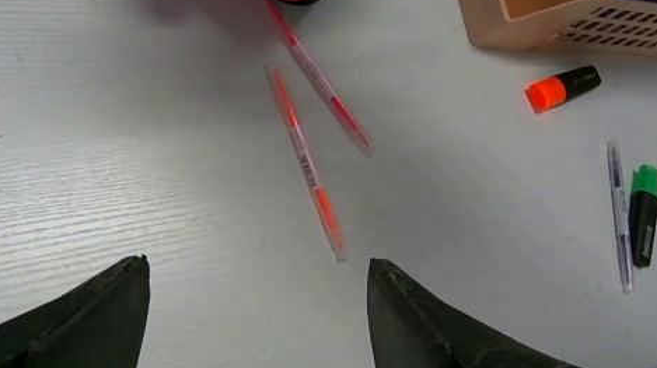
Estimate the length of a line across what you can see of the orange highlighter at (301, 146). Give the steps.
Real span ≈ 15.1 cm
Opposite edges: (271, 66), (344, 260)
Apparent span = √((344 - 271)² + (260 - 66)²) = 207 px
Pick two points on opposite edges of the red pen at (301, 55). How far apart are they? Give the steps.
Real span ≈ 14.3 cm
Opposite edges: (263, 1), (371, 154)
Apparent span = √((371 - 263)² + (154 - 1)²) = 187 px
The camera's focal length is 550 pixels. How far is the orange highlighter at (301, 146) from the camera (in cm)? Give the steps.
Depth = focal length · real span / apparent span = 550 · 15.1 / 207 = 40.1 cm
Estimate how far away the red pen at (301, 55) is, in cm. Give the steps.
Depth = focal length · real span / apparent span = 550 · 14.3 / 187 = 42.1 cm
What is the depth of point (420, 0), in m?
0.492
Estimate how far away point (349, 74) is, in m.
0.435
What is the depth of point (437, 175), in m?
0.447
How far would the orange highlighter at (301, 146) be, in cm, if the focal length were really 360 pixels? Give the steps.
Depth = focal length · real span / apparent span = 360 · 15.1 / 207 = 26.3 cm
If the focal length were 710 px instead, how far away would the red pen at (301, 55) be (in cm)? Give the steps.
Depth = focal length · real span / apparent span = 710 · 14.3 / 187 = 54.3 cm
